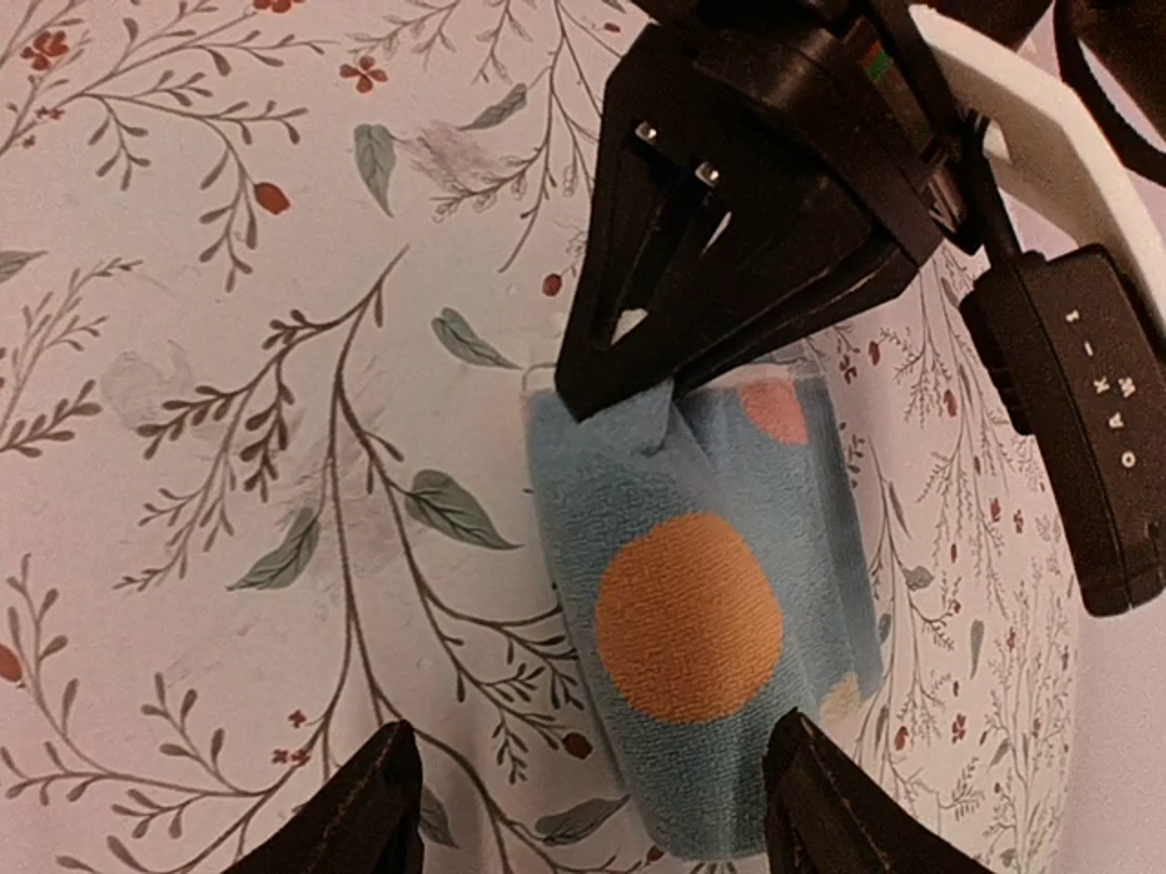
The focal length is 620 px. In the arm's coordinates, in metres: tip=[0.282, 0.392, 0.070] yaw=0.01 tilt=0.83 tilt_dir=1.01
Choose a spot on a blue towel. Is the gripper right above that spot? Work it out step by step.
Blue towel: at (698, 519)
Spot straight below the gripper: (470, 692)
Error right in the picture ≈ 0.033 m
Error up in the picture ≈ 0.042 m
Picture right, in the arm's axes = (cos(yaw), sin(yaw)) = (cos(0.01), sin(0.01)) = (1.000, 0.010)
Picture up, in the arm's axes = (-sin(yaw), cos(yaw)) = (-0.010, 1.000)
Move = error right * picture right + error up * picture up = 0.033 * (1.000, 0.010) + 0.042 * (-0.010, 1.000) = (0.033, 0.042) m
Target = tip + move = (0.282, 0.392) + (0.033, 0.042) = (0.315, 0.434) m
Length of the move = sqrt(0.033^2 + 0.042^2) = 0.053 m
Lined up (within 0.02 m)? 0.053 >= 0.02, so no
